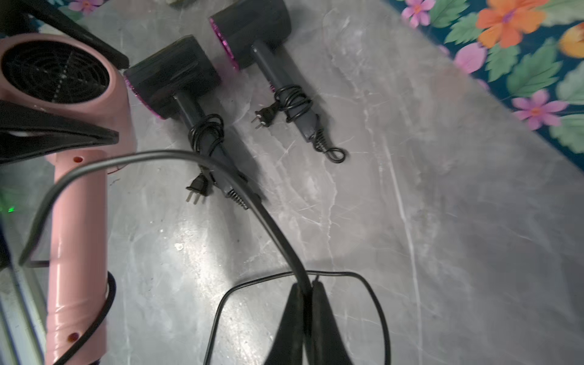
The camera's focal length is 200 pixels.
- Please identify which of point (154, 49) and point (87, 246) is nearest the camera.
- Point (87, 246)
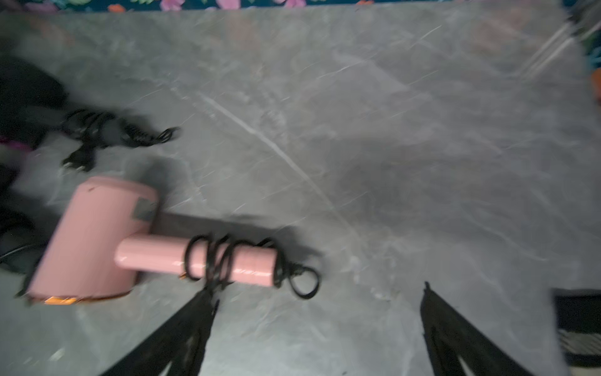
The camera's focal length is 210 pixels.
- Please identify which of point (209, 225) and point (194, 249) is nearest the camera.
- Point (194, 249)
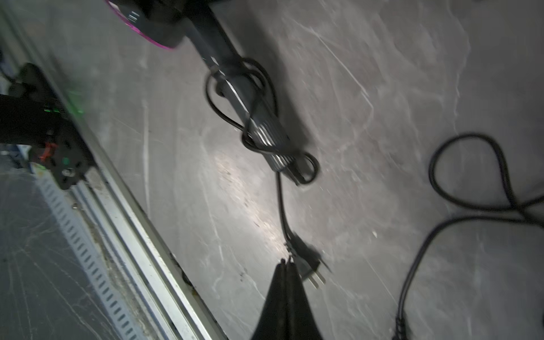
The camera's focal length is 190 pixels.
- Please identify which of point (480, 195) and point (161, 135) is nearest the camera.
- Point (480, 195)
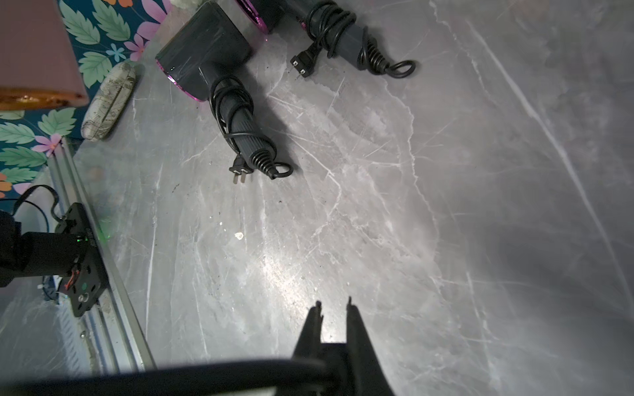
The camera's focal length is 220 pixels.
- Please identify which of point (130, 120) and point (350, 68) is nearest the camera.
- Point (350, 68)
